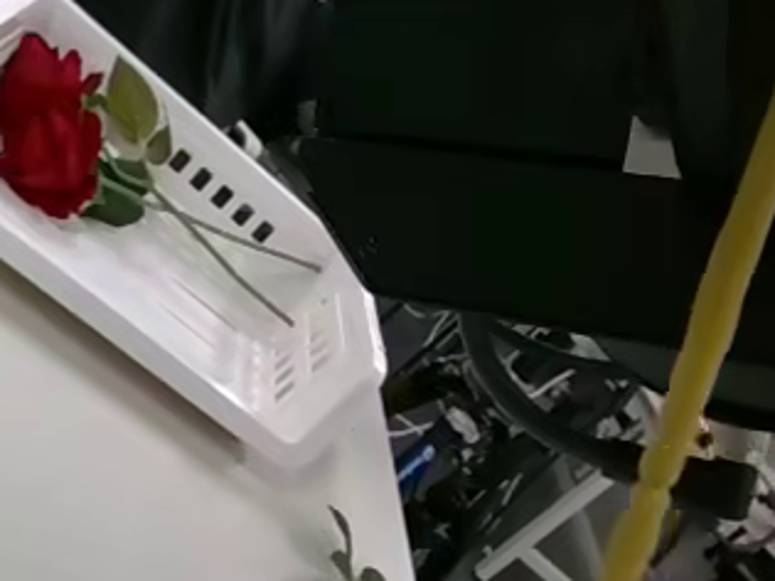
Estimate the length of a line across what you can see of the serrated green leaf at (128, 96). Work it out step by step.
True span ≈ 6.6 cm
Opposite edges: (114, 68), (149, 138)
Span in pixels = √((149 − 114)² + (138 − 68)²) = 78 px
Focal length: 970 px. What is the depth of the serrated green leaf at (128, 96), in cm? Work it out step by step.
Depth = focal length × true span / span in pixels = 970 × 6.6 / 78 = 82.1 cm
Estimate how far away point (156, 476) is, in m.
0.617
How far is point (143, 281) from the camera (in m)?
0.780
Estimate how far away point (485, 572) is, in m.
2.934
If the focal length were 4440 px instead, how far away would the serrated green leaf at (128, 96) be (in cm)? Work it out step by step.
Depth = focal length × true span / span in pixels = 4440 × 6.6 / 78 = 375.7 cm
